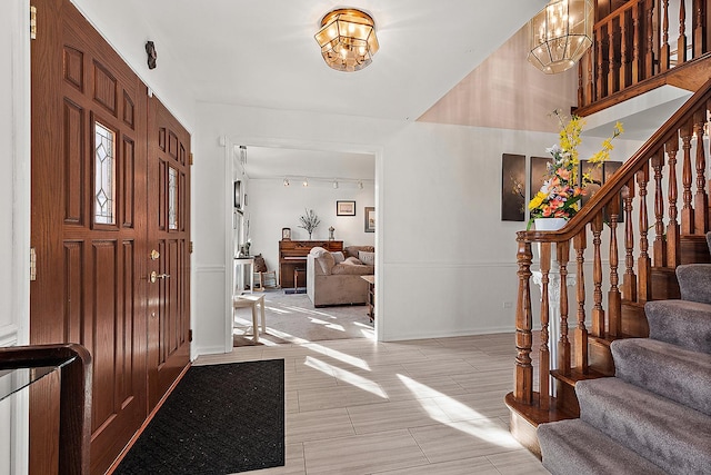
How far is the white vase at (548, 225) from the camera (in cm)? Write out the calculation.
Opposite edges: (533, 223), (566, 223)
Real span: about 20.7 cm
Span in pixels = 566 - 533 = 33 px
Focal length: about 340 px
Depth = focal length * real span / span in pixels = 340 * 20.7 / 33 = 213.3 cm
